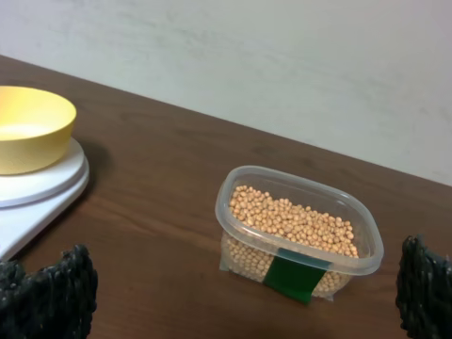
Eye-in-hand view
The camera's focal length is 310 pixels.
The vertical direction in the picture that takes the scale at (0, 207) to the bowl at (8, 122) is up.
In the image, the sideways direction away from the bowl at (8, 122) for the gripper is right.
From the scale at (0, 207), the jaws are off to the right as seen in the photo.
